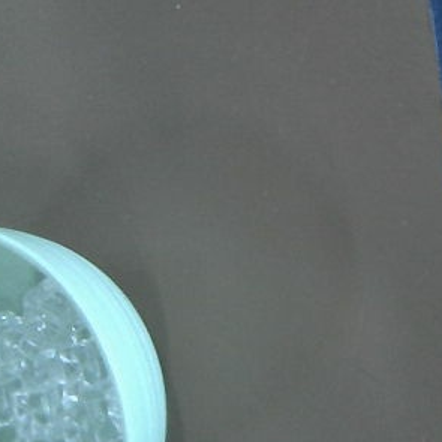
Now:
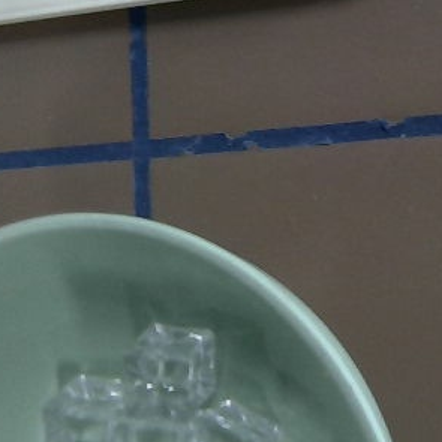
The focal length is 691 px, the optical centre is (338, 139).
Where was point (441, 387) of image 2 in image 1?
out of view
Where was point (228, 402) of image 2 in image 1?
out of view
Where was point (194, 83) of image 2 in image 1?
out of view
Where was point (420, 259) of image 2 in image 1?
out of view
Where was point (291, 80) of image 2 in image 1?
out of view
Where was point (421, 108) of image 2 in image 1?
out of view
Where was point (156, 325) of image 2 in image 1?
out of view
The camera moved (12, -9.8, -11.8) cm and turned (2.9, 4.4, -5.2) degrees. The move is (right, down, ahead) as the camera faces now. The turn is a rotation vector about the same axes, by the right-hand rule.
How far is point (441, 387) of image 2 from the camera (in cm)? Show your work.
In image 1: out of view, so can't triangulate
Depth ≈ 31.6 cm
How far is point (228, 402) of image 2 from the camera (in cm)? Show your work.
In image 1: out of view, so can't triangulate
Depth ≈ 20.0 cm
